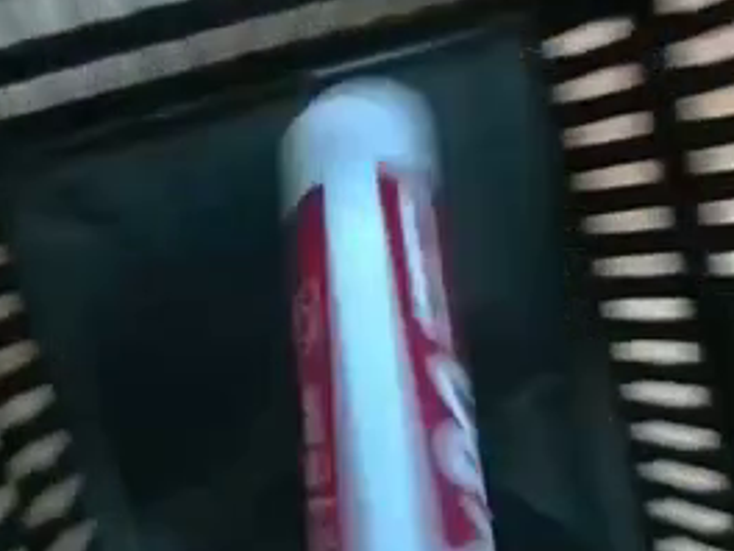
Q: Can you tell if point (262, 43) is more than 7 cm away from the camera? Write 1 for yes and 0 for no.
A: 1
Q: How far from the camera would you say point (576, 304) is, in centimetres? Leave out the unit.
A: 15.6
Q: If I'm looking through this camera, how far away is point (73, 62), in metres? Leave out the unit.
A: 0.121
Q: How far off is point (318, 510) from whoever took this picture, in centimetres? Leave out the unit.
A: 7.6
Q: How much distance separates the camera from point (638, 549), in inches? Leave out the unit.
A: 6.3
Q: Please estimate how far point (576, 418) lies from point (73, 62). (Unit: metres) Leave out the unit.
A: 0.099
